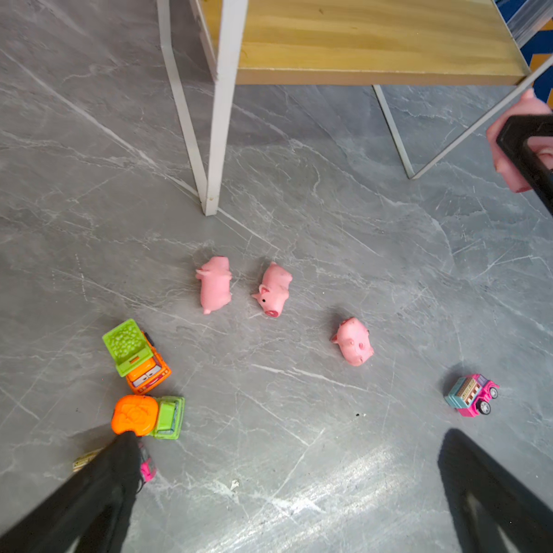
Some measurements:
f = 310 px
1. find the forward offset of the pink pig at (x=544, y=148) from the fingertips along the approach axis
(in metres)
0.121
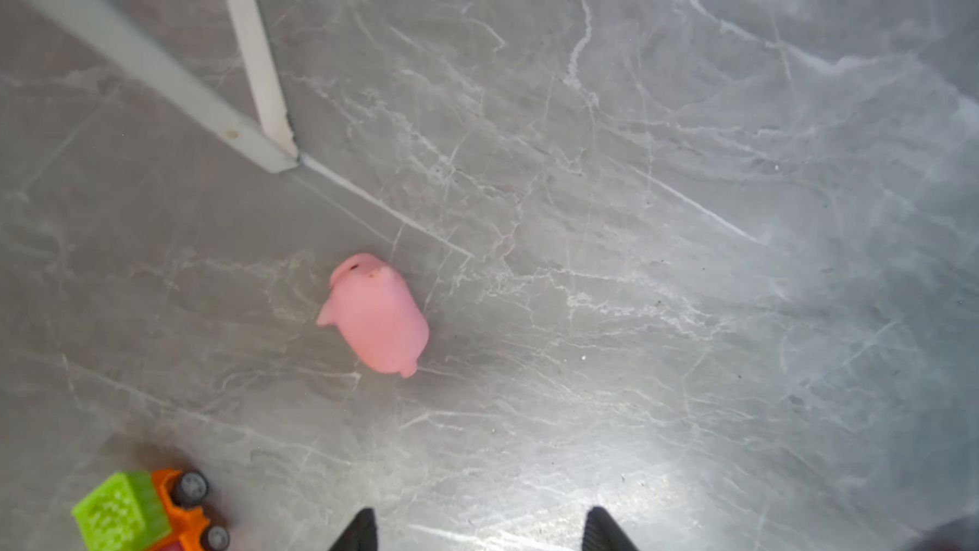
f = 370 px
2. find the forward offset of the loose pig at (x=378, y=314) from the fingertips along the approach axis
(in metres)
0.060
